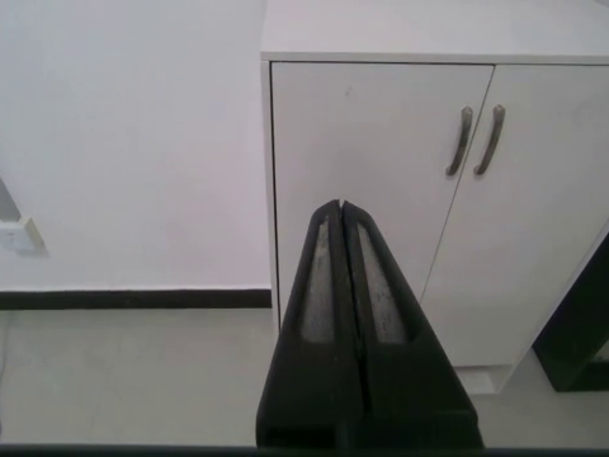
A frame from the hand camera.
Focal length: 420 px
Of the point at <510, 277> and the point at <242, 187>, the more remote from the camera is the point at <242, 187>.
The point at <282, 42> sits 393 mm from the camera.
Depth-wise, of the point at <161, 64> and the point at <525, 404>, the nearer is the point at <161, 64>.
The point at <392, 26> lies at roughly 447 mm from the camera.
